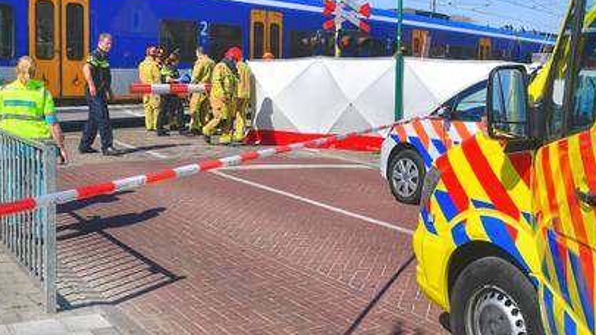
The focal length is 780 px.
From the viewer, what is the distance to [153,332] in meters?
5.04

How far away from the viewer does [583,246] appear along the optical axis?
2.90m

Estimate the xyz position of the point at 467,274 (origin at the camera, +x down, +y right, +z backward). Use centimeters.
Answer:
(58, 92, -420)

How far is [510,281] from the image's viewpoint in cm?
389

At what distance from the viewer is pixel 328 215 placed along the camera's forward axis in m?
8.92

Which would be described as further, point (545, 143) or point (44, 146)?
point (44, 146)

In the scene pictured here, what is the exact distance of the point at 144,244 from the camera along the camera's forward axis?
7.32 meters

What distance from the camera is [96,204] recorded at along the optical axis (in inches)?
349

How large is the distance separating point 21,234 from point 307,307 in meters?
2.30

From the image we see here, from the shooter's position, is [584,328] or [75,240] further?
[75,240]

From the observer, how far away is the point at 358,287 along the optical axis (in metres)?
6.14

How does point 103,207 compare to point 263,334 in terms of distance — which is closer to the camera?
point 263,334

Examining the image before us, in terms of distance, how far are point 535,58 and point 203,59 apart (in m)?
6.30

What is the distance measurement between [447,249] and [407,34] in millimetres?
21812

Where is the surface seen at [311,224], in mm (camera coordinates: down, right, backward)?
(610, 155, -8426)

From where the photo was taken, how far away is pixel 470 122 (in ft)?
29.7

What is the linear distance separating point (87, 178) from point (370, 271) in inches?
216

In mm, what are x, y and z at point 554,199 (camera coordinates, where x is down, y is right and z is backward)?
(137, 1112, -3323)

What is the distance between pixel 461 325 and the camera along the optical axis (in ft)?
13.9

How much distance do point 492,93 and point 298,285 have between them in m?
2.79

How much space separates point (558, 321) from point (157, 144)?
12289 millimetres

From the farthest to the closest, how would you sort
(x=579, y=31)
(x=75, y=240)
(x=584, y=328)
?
1. (x=75, y=240)
2. (x=579, y=31)
3. (x=584, y=328)

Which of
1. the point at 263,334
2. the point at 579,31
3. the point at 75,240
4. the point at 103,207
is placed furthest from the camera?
the point at 103,207
